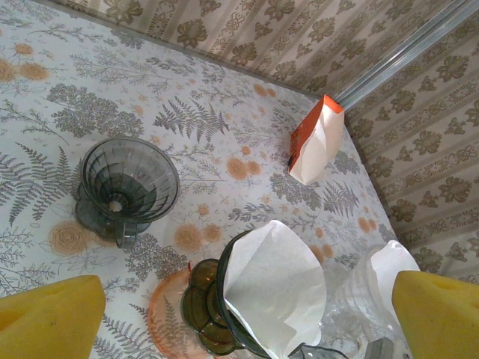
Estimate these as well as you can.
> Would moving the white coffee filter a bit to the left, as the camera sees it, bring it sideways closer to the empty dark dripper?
Yes
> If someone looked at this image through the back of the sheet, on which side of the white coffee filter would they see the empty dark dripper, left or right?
Right
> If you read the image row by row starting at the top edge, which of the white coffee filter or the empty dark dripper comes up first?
The empty dark dripper
